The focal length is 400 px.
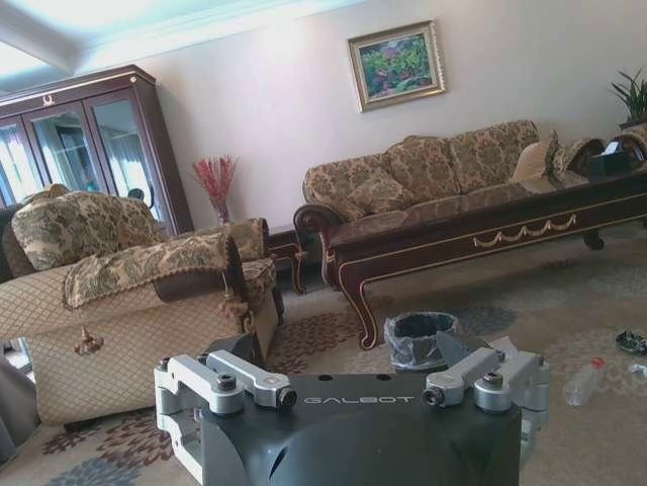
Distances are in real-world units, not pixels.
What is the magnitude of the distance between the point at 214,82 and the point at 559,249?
10.156 ft

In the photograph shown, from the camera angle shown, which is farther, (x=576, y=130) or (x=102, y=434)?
(x=576, y=130)

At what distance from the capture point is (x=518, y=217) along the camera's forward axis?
1.69 metres

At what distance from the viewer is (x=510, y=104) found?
11.777ft

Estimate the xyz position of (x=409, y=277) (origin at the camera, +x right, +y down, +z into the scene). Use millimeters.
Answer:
(577, 199, 2711)

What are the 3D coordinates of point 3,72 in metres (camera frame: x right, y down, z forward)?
(-2.639, -1.447, 3.234)

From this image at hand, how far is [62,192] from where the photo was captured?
1830 millimetres

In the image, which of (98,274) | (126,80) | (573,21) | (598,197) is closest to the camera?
(98,274)

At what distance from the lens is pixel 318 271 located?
3550 mm

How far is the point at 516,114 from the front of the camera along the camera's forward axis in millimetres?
3601

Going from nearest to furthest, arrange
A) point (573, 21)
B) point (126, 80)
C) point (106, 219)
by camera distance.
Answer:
point (106, 219), point (126, 80), point (573, 21)

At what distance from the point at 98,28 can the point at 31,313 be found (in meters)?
2.97

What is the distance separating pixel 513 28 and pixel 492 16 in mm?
212

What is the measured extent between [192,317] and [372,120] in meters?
2.70

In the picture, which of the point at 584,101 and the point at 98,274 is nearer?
the point at 98,274

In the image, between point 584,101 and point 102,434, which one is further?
point 584,101

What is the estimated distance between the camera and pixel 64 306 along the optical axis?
137.6 cm

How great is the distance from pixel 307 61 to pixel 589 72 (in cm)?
254.5

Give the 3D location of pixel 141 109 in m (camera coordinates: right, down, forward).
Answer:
(-1.483, -1.118, 3.178)

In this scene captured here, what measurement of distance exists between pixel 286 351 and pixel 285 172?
82.61 inches

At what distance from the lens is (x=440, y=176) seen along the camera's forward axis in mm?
3362

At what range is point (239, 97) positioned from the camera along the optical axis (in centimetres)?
357.2

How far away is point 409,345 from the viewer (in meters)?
1.13
